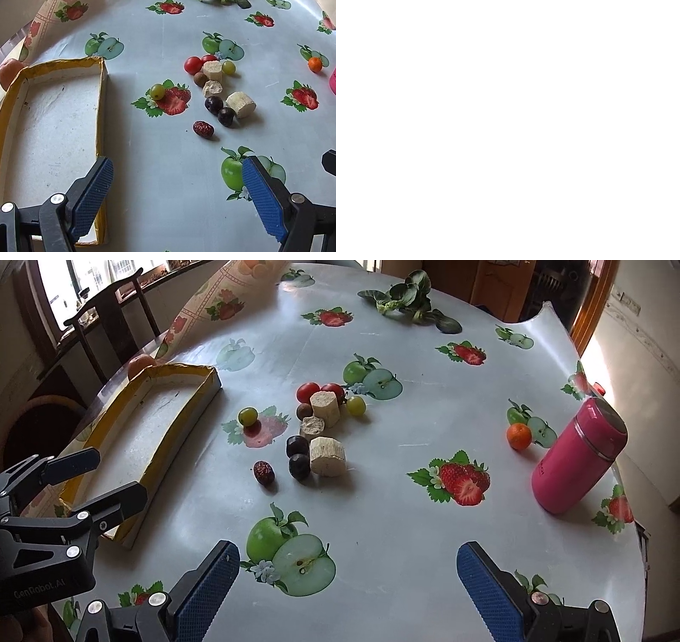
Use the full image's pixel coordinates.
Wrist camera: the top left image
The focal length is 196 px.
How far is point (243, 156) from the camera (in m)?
0.25
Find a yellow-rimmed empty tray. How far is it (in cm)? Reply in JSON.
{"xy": [13, 101], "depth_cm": 25.7}
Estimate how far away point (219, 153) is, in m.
0.26
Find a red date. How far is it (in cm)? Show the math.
Position in the image: (204, 129)
Endpoints: (193, 124), (213, 134)
Apparent span = √((213 − 193)² + (134 − 124)²) = 22 px
Physical span ≈ 3.1 cm
Distance = focal length × physical span ÷ apparent span = 196 × 3.1 ÷ 22 = 27.6 cm
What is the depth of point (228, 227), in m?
0.19
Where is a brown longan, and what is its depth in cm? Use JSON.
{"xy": [201, 79], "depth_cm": 32.3}
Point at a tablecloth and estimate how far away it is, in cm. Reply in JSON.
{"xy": [70, 3], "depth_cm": 42.0}
